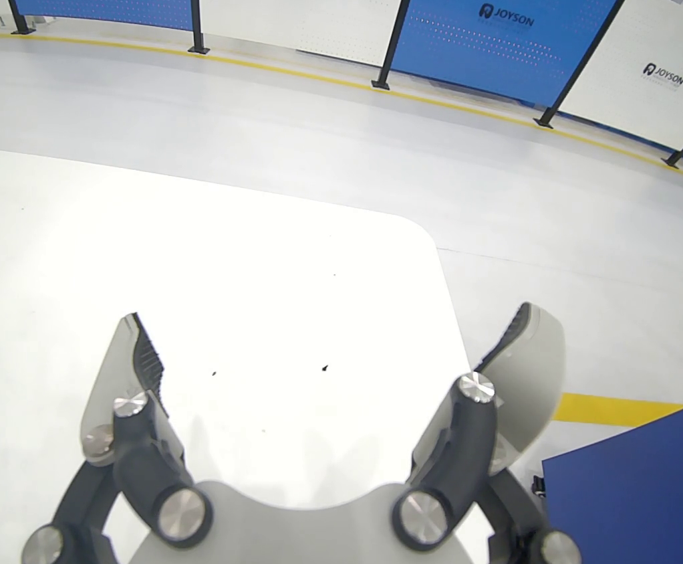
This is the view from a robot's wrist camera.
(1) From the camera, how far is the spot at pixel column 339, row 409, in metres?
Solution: 0.253 m
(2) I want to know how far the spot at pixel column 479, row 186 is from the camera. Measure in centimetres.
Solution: 191.9 cm
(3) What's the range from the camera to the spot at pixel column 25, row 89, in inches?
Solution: 64.2 in
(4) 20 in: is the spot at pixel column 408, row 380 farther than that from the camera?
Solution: no
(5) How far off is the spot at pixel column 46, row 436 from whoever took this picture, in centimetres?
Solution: 18.8 cm
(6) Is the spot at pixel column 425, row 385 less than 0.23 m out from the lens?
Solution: no
